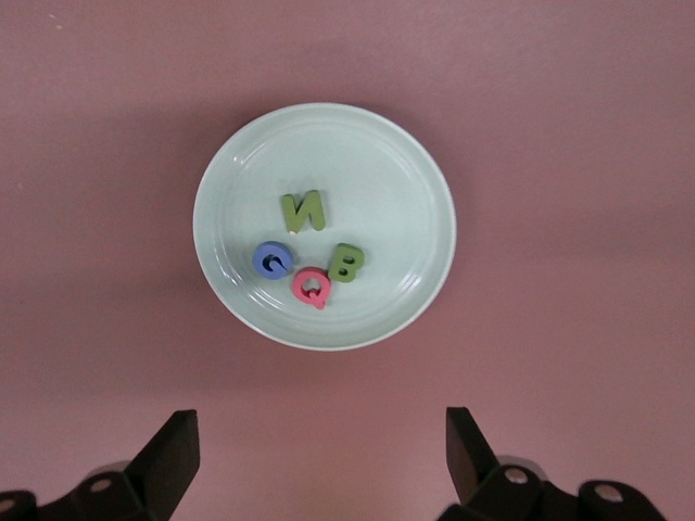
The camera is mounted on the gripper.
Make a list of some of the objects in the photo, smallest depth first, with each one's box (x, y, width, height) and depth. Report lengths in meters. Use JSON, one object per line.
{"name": "light green plate", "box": [193, 103, 263, 248], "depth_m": 0.324}
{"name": "green letter", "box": [281, 190, 45, 43], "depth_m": 0.324}
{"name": "green letter", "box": [328, 243, 37, 39], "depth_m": 0.347}
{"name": "pink letter", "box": [292, 267, 39, 43], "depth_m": 0.353}

